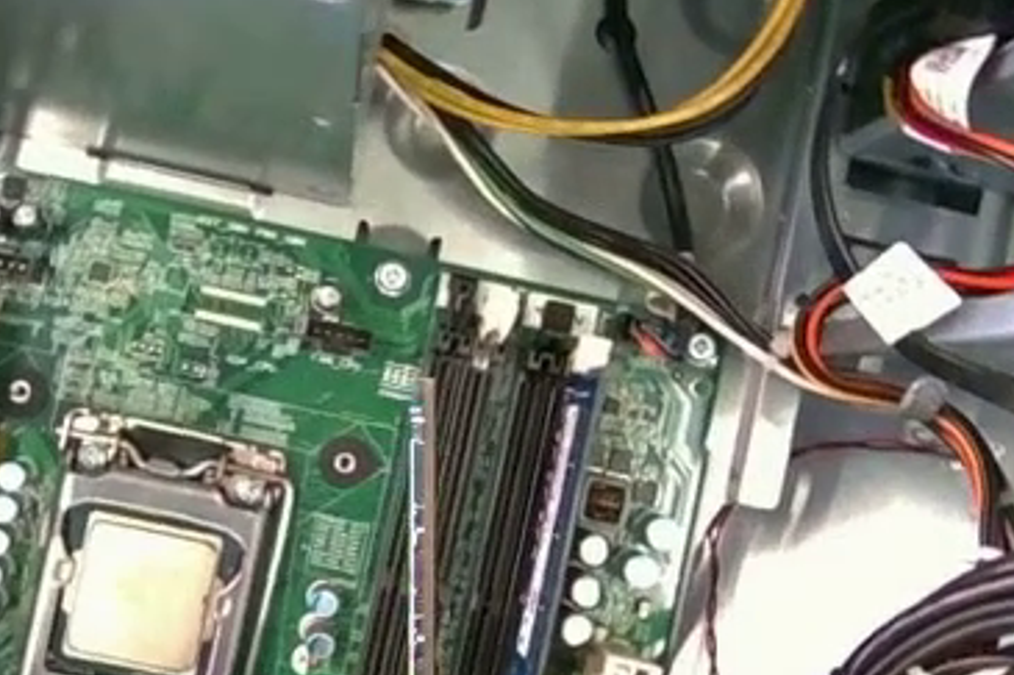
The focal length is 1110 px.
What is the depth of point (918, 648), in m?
0.20
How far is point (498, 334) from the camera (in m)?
0.24
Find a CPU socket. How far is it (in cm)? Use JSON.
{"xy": [168, 548], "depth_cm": 24.3}
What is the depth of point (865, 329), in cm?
21.6
